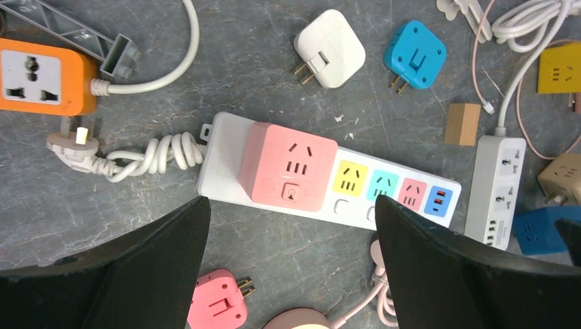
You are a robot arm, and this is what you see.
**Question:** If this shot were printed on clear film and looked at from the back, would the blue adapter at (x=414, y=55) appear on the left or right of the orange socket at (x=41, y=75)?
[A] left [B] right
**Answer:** A

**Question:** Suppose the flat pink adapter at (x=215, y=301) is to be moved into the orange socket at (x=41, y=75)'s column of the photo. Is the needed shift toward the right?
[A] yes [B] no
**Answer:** B

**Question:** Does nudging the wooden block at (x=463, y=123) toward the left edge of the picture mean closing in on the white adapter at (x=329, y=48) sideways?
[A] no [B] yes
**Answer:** B

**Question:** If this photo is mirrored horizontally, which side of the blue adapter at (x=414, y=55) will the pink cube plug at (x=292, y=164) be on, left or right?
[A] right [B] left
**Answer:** A

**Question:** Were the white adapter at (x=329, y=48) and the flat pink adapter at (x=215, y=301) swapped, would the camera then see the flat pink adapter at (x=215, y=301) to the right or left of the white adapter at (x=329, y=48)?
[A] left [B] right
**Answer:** B

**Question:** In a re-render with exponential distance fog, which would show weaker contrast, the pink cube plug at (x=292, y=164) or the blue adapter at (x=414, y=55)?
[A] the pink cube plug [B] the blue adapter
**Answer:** B

